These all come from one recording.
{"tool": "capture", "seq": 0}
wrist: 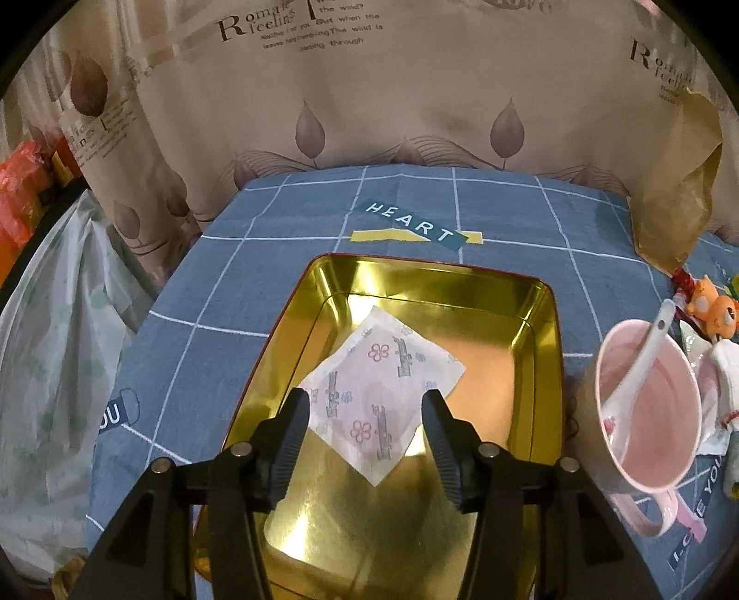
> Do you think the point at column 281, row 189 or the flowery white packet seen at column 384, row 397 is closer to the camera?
The flowery white packet seen at column 384, row 397.
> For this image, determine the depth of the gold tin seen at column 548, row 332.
157 millimetres.
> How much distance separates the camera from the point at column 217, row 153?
376 millimetres.
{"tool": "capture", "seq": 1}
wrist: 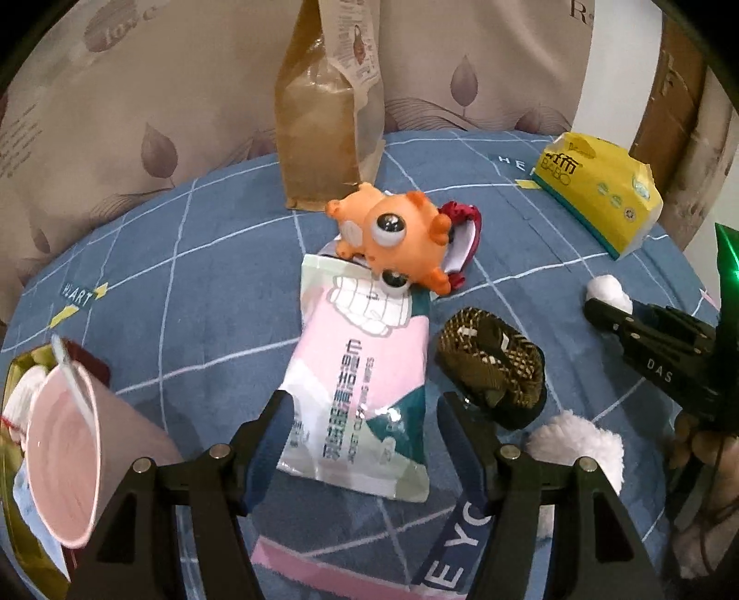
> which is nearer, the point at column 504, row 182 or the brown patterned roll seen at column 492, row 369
The brown patterned roll seen at column 492, row 369.
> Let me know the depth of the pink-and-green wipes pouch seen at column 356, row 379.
128 millimetres.
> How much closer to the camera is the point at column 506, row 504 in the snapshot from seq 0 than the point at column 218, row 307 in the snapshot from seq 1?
140 millimetres.
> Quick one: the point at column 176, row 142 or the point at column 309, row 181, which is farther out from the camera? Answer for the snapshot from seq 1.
The point at column 176, row 142.
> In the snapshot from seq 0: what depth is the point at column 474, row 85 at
248 millimetres.
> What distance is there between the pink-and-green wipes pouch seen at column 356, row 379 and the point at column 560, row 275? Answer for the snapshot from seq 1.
199 millimetres.
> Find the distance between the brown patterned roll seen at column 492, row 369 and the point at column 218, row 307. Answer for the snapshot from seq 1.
188 millimetres.
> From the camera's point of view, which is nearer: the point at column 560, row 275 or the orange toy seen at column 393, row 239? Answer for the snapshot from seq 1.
The orange toy seen at column 393, row 239.
